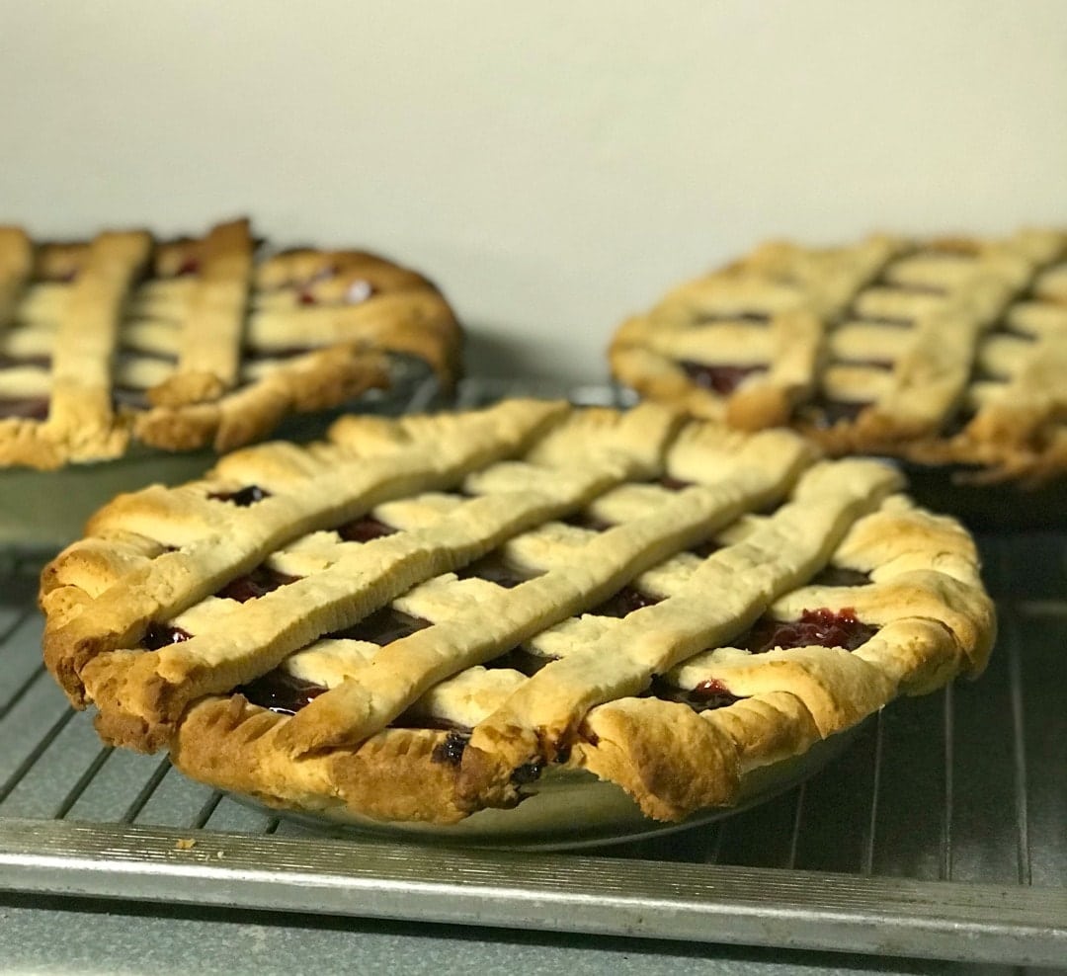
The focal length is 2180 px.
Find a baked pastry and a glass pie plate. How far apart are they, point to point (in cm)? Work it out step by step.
Baked pastry: pixel (508, 611), depth: about 59.0 cm
Glass pie plate: pixel (565, 811), depth: about 54.7 cm
Difference across the image: about 5.0 cm
Depth difference = 59.0 - 54.7 = 4.3 cm
Distance = sqrt(difference across the image^2 + depth difference^2) = sqrt(5.0^2 + 4.3^2) = 6.6 cm
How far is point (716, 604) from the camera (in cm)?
59.7
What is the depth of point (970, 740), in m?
0.67
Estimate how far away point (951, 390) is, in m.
0.74
